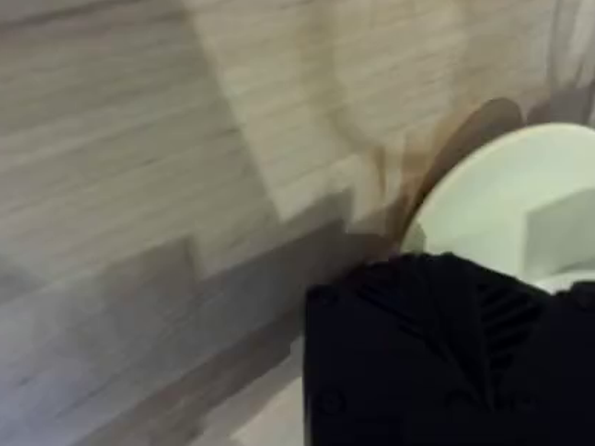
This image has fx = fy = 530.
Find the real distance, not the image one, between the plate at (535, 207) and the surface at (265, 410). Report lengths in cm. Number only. 12.7
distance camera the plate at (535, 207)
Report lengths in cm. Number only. 20.5
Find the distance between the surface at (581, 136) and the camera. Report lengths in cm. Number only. 19.7
